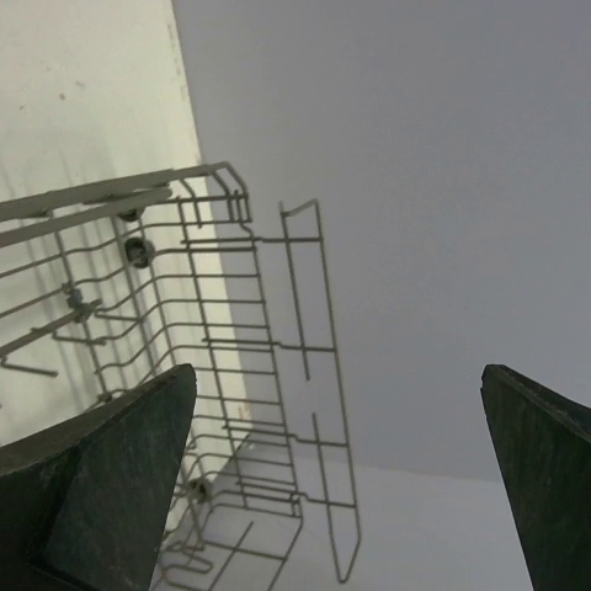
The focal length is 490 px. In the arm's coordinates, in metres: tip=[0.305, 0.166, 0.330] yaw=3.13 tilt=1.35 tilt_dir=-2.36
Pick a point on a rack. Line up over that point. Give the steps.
Rack: at (96, 286)
Where the gripper would land: left of the picture
Error right in the picture ≈ 0.248 m
Error up in the picture ≈ 0.016 m
Picture right, in the arm's axes = (cos(yaw), sin(yaw)) = (cos(3.13), sin(3.13)) = (-1.000, 0.012)
Picture up, in the arm's axes = (-sin(yaw), cos(yaw)) = (-0.012, -1.000)
Move = error right * picture right + error up * picture up = 0.248 * (-1.000, 0.012) + 0.016 * (-0.012, -1.000) = (-0.248, -0.013) m
New position = tip + move = (0.305, 0.166) + (-0.248, -0.013) = (0.057, 0.153) m
Length of the move = sqrt((-0.248)^2 + (-0.013)^2) = 0.248 m
Lined up before moving (within 0.02 m)? 0.248 >= 0.02, so no
